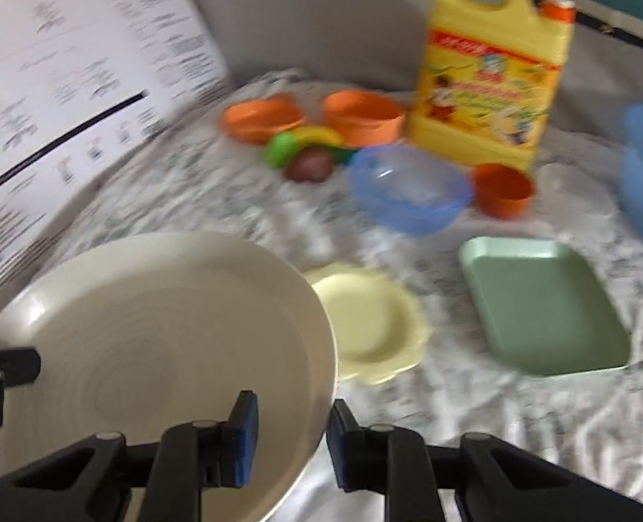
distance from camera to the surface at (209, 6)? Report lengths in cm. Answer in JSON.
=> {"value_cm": 64.1}
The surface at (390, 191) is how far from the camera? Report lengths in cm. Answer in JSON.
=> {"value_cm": 41.1}
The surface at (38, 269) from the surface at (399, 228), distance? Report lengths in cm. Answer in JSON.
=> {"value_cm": 33.4}
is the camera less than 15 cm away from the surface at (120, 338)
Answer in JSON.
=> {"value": false}
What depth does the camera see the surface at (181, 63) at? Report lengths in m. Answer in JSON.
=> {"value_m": 0.598}
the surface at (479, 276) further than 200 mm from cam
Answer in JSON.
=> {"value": true}
